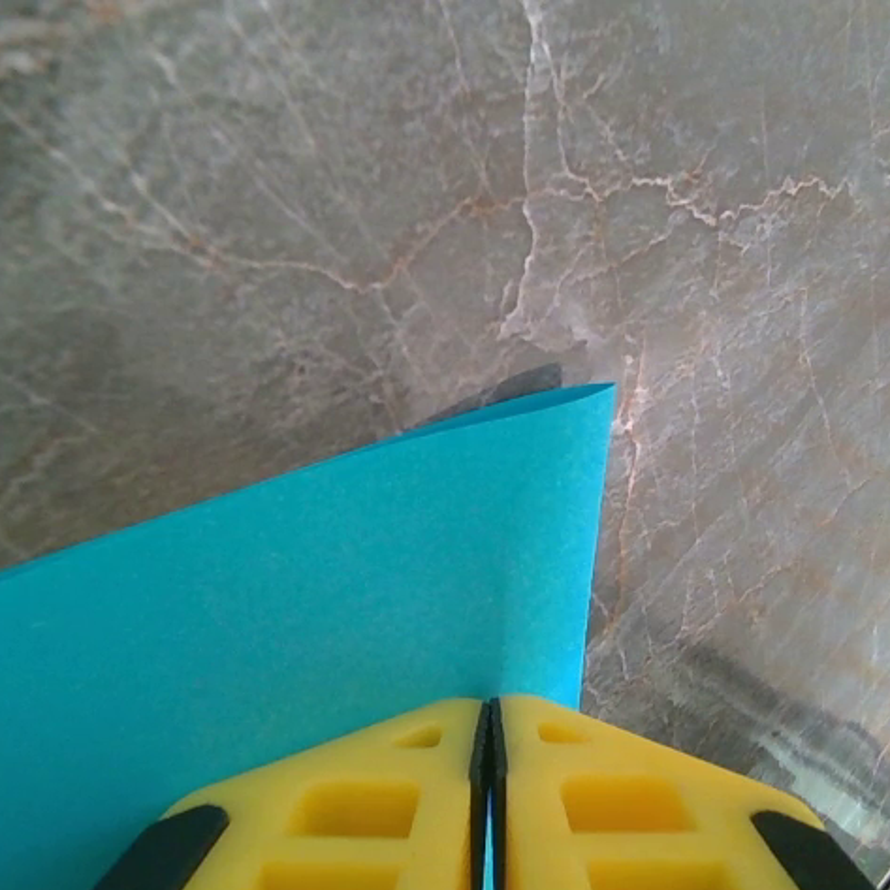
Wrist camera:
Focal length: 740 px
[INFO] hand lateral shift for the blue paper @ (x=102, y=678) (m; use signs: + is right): -0.030
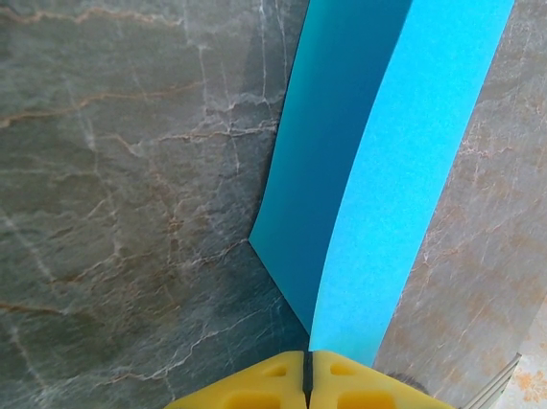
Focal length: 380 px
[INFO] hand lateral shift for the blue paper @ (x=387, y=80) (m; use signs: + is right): +0.016
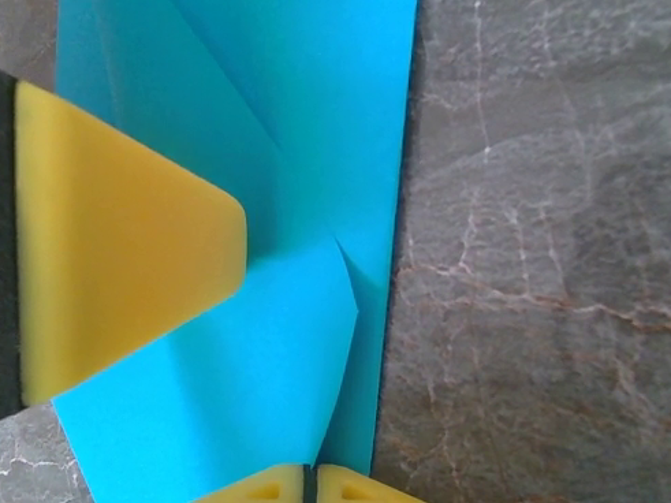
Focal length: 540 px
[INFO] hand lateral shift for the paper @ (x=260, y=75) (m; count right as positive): -0.010
